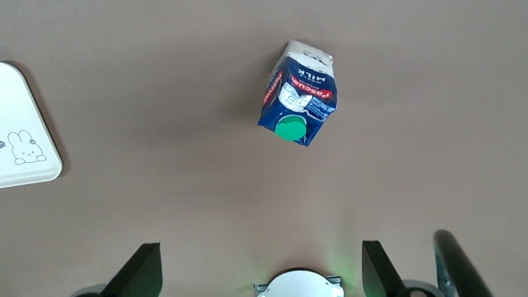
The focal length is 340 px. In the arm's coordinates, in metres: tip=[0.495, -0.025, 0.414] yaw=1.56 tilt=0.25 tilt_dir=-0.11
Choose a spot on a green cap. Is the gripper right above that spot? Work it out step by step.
Green cap: at (291, 126)
Spot straight below the gripper: (276, 105)
Offset right in the picture ≈ 0.015 m
Offset up in the picture ≈ -0.023 m
Picture right, in the arm's axes = (cos(yaw), sin(yaw)) = (cos(1.56), sin(1.56)) = (0.011, 1.000)
Picture up, in the arm's axes = (-sin(yaw), cos(yaw)) = (-1.000, 0.011)
Move = offset right · picture right + offset up · picture up = 0.015 · (0.011, 1.000) + (-0.023) · (-1.000, 0.011) = (0.023, 0.015) m
Goal = tip + move = (0.495, -0.025) + (0.023, 0.015) = (0.518, -0.010) m
Distance to move = √(0.023² + 0.015²) = 0.027 m
Lined up (within 0.02 m)? 0.027 ≥ 0.02, so no
